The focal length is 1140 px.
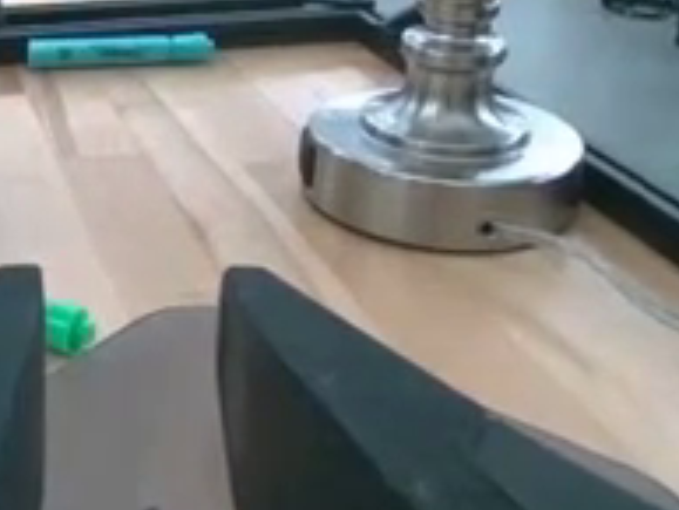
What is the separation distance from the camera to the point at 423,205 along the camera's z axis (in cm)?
53.3

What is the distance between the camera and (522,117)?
58.6 cm

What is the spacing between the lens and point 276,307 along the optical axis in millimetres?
99

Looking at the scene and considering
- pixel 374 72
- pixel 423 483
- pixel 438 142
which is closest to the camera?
pixel 423 483

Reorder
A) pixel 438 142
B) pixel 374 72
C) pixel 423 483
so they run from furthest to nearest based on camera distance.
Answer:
pixel 374 72 → pixel 438 142 → pixel 423 483

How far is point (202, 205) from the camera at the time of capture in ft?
1.895

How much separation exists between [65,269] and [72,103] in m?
0.217

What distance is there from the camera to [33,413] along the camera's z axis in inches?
3.33

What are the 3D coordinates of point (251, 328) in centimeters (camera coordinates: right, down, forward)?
(-0.7, 0.6, 9.6)

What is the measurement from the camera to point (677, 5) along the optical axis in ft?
13.023

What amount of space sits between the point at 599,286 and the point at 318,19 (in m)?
0.375

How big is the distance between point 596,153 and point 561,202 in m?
0.075

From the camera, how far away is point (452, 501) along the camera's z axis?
70mm

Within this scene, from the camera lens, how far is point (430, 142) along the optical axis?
553 millimetres

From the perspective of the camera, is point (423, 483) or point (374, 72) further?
point (374, 72)

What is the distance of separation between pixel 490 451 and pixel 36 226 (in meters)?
0.488

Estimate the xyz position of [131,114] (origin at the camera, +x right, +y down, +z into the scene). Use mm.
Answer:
(-123, -84, 680)

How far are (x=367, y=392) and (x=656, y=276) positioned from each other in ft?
1.586

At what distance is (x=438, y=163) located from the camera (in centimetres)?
54.4

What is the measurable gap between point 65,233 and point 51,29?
0.291 meters

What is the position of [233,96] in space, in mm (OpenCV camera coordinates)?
(-66, -99, 725)
